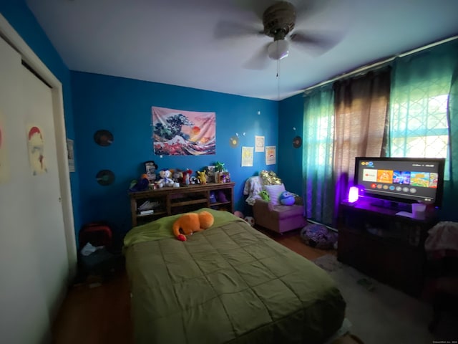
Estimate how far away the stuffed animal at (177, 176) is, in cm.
288.5
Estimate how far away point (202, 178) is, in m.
3.04
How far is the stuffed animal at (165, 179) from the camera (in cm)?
274.0
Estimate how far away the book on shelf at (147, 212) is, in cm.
256.2
